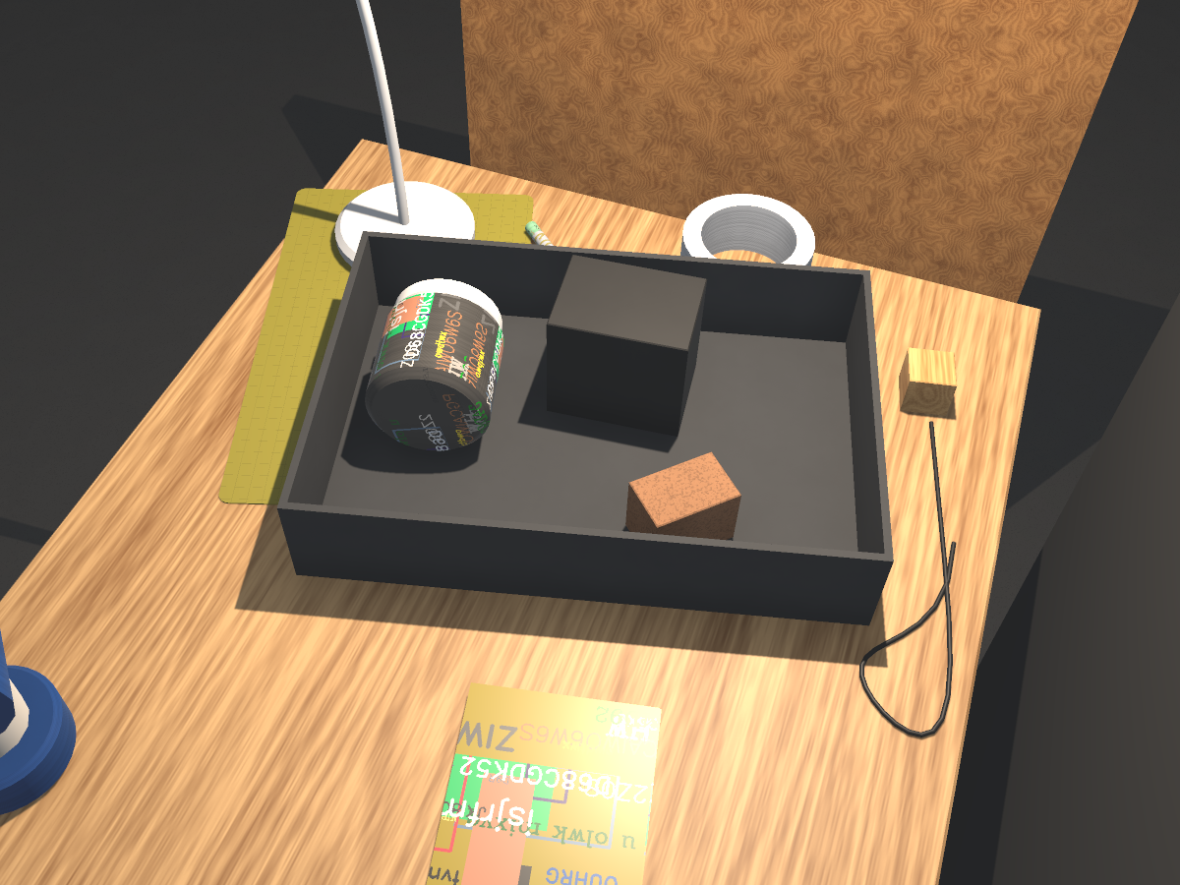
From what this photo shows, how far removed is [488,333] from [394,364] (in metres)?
0.07

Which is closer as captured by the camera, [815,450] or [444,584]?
[444,584]

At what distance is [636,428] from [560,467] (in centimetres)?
6.7

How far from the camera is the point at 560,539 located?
0.76 meters

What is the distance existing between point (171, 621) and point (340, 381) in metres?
0.20

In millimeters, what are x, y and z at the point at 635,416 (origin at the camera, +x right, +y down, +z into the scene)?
(33, -19, 896)

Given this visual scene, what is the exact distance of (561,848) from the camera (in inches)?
27.60

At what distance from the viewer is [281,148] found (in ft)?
7.73

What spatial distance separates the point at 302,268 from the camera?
1011mm

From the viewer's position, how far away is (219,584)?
819 mm

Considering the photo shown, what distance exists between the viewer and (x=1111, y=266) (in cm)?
220.1

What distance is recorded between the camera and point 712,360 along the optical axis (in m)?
0.95

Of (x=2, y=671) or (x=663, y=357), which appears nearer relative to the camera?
(x=2, y=671)

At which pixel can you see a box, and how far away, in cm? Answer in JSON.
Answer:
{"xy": [684, 501], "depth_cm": 80.5}

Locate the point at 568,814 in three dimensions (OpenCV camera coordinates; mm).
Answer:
(-12, 215, 714)

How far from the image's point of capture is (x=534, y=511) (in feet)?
2.81

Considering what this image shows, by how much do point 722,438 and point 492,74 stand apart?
0.62 meters

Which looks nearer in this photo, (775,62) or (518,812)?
(518,812)
